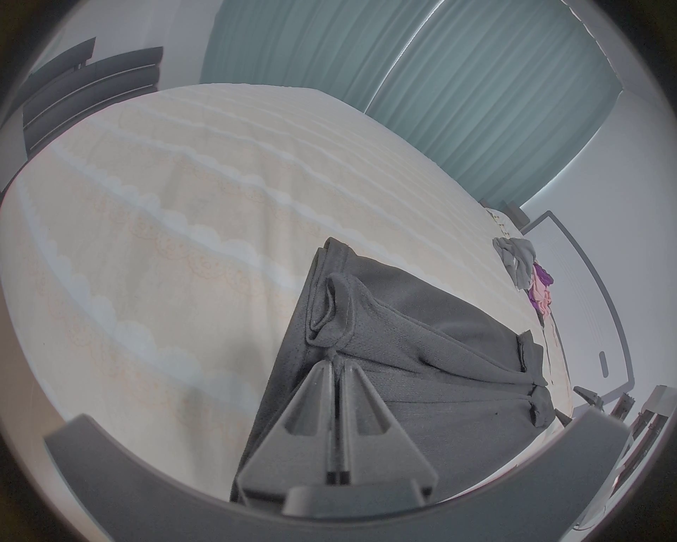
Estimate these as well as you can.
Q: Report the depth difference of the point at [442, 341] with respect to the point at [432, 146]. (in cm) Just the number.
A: -110.8
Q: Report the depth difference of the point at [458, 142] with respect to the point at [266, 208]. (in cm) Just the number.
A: 99.3
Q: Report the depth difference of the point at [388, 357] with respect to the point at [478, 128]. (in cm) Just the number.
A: -88.4
